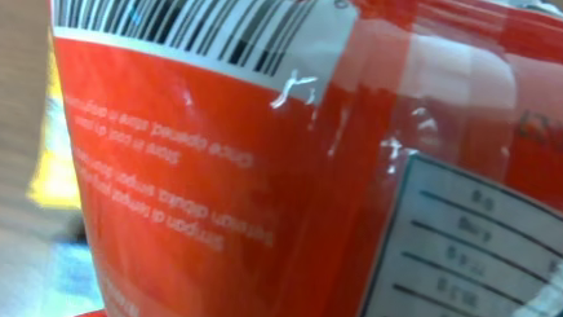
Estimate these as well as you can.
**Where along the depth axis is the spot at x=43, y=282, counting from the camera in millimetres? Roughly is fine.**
It's about 264 millimetres away.

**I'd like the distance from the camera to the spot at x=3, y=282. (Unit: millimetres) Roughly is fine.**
About 261 millimetres from the camera.

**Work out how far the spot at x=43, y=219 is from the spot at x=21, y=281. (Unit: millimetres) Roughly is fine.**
42 millimetres or so.

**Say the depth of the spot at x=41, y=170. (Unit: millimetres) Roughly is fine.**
Somewhere near 248 millimetres.

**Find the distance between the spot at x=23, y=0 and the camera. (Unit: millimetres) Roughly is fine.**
The camera is 262 millimetres from the spot at x=23, y=0.

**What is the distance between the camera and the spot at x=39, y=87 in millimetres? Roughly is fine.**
The spot at x=39, y=87 sits about 264 millimetres away.

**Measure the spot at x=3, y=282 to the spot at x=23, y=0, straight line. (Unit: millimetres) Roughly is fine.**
179 millimetres

